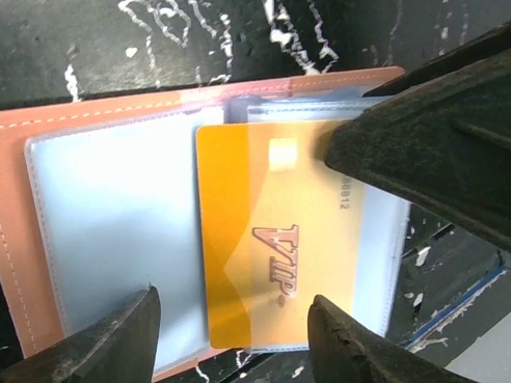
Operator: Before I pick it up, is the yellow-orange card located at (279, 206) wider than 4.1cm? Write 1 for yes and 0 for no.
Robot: 1
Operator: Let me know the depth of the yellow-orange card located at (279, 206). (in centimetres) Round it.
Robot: Approx. 15cm.
